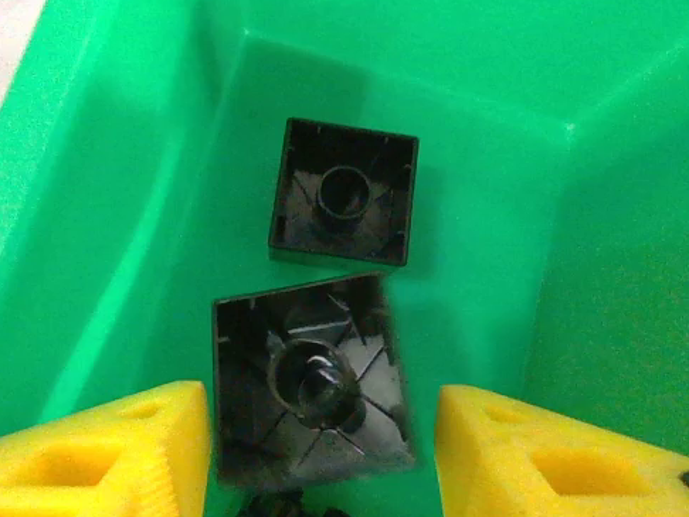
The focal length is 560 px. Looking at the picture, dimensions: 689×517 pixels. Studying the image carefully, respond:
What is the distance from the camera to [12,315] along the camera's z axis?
0.07m

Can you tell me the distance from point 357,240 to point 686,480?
0.272 feet

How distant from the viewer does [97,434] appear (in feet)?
0.24

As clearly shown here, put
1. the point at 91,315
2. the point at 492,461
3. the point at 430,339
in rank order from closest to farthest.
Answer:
the point at 492,461, the point at 91,315, the point at 430,339

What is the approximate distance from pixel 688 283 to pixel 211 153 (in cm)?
11.3

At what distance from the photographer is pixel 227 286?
144mm

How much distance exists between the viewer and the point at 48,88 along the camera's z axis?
0.07 meters

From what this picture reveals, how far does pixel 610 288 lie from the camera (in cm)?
12.4

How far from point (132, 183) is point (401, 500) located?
0.10 m

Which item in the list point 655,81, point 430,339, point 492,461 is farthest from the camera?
point 430,339

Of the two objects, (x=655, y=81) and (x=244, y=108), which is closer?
(x=655, y=81)

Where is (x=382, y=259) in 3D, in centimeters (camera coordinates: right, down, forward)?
(0.9, 0.0, 13.1)

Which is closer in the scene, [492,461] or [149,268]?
[492,461]

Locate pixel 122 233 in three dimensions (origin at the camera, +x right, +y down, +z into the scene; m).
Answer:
(-0.042, -0.005, 0.104)

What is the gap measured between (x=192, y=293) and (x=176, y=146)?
0.04 m

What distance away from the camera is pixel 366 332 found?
11.2cm

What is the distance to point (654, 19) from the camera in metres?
0.11

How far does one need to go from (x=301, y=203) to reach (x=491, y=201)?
0.182ft

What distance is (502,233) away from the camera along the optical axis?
155mm

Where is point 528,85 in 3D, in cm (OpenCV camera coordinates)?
(4.8, -4.5, 14.5)

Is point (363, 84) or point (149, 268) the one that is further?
point (363, 84)

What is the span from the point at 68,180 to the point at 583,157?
12.9 cm

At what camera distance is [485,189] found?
0.16 m
